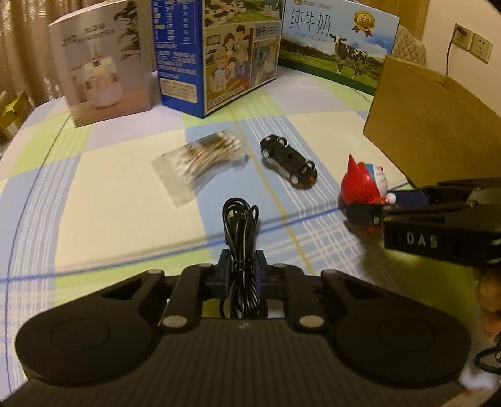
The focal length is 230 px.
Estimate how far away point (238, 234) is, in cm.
16.2
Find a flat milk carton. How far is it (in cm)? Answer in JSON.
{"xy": [335, 47], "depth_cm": 40.2}
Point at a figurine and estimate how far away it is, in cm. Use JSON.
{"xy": [363, 185], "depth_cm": 17.8}
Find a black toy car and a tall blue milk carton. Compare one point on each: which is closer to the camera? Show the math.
Black toy car: at (289, 165), depth ≈ 22.6 cm
Tall blue milk carton: at (225, 53), depth ≈ 27.0 cm
Compare the depths: 22.6 < 27.0
Closer to the camera: black toy car
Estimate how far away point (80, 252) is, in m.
0.166
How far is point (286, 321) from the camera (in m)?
0.060
